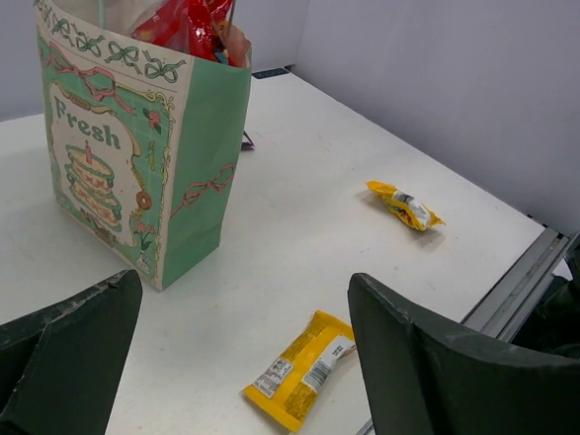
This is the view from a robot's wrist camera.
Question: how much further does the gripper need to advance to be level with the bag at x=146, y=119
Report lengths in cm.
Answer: 20 centimeters

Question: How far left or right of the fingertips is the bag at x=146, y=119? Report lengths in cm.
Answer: left 9 centimeters

